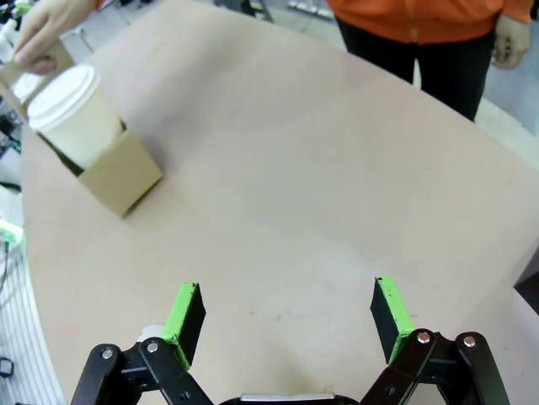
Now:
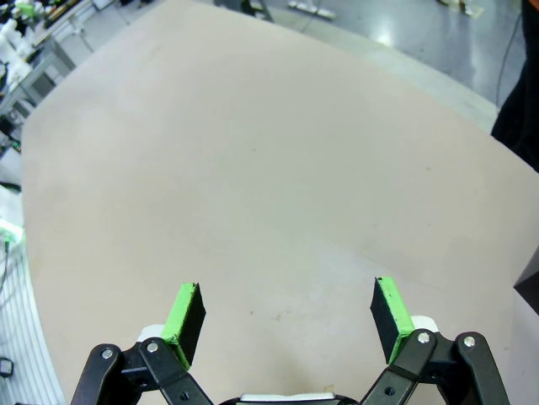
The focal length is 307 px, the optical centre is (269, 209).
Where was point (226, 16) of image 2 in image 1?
[226, 16]
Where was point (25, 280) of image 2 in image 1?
[25, 280]
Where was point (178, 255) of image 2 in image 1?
[179, 255]
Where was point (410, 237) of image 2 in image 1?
[410, 238]
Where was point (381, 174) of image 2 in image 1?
[380, 174]
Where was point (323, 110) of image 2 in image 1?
[323, 110]
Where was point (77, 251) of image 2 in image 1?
[77, 252]
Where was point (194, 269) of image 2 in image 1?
[196, 270]
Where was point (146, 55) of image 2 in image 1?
[147, 55]
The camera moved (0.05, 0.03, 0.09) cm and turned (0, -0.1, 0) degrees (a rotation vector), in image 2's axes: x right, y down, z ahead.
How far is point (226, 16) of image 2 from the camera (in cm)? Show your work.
Same point in image 1: (226, 16)
Lens distortion: too large to triangulate
Depth by eye ≈ 56.3 cm
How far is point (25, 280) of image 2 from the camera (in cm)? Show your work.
Same point in image 1: (25, 280)
Lens distortion: too large to triangulate
Depth by eye ≈ 58.4 cm
